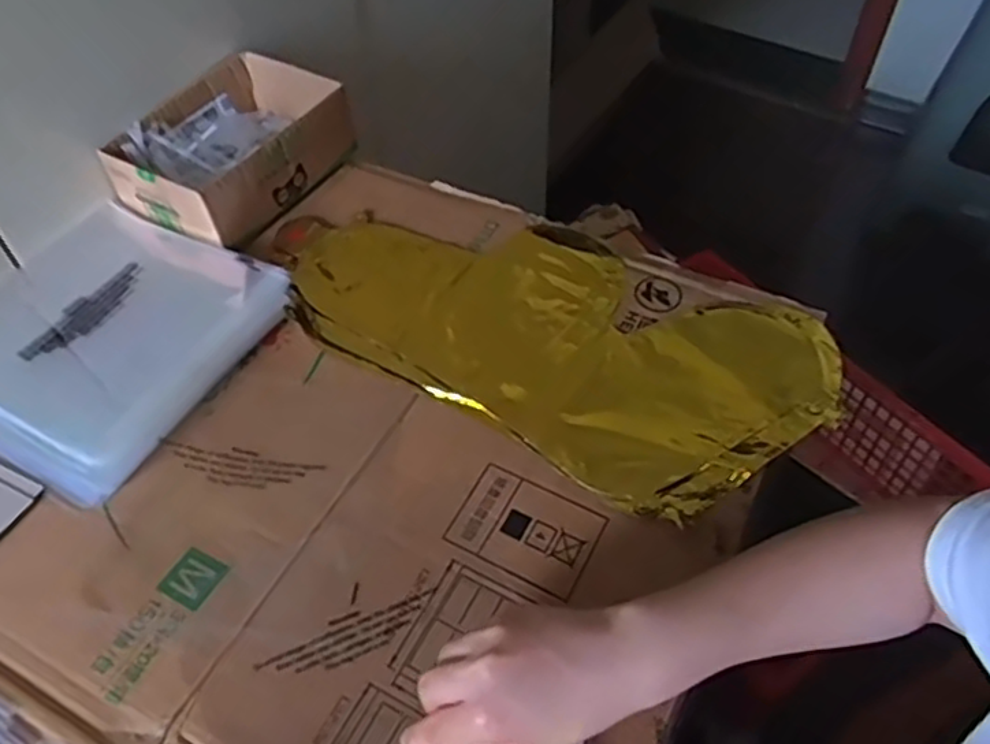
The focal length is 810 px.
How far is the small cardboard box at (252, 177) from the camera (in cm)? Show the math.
Edge pixels: (145, 218), (335, 80)
Actual size: about 21.3 cm
Apparent size = sqrt((335 - 145)^2 + (218 - 80)^2) = 235 px
Distance from the camera = focal length * actual size / apparent size = 810 * 21.3 / 235 = 73.4 cm
